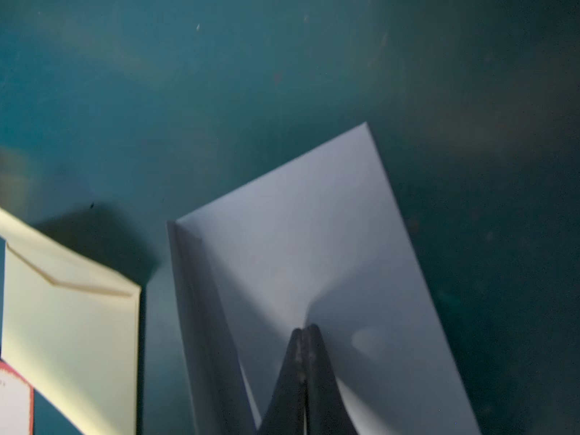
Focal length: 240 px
between pixel <526, 377> and the envelope @ <70, 319> which is further from camera Answer: envelope @ <70, 319>
Looking at this photo, what's the depth of pixel <360, 411> in mm? A rough figure will do. Answer: 90
How far does pixel <562, 166> lie from the point of view of this shot in mm? A rough figure will do. Answer: 64
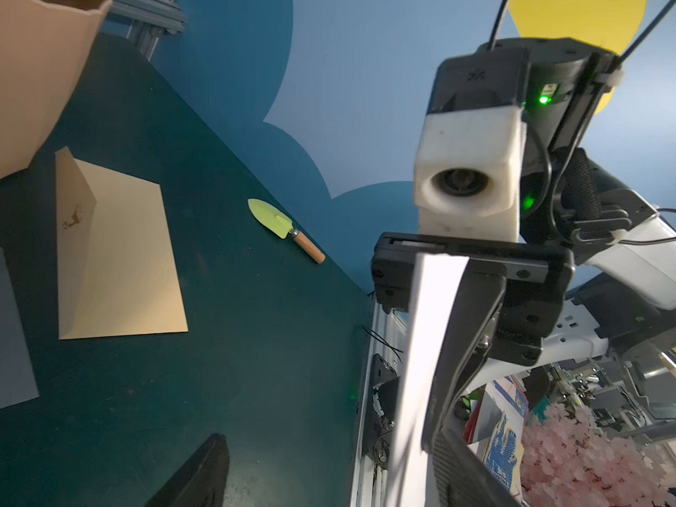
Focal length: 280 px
between pixel <284, 291> and pixel <98, 316> which is further from camera Answer: pixel <284, 291>
Looking at this photo, what's the depth of the smooth tan paper envelope @ <124, 263> in mm? A rough figure will do. Answer: 303
How far does pixel <428, 23> lie from the point of view of this shot in mm? A rough figure will do. Answer: 502
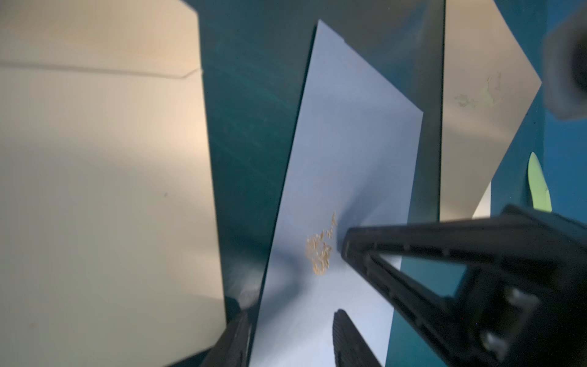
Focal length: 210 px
between pixel <117, 256> and pixel <359, 322> which is further from camera Answer: pixel <359, 322>
Looking at this photo, what's the depth of pixel <486, 205> in mm? A rough figure will do. Answer: 223
How far does pixel <149, 102> lie from the point of view of this shot in mm? A rough figure will do. Answer: 75
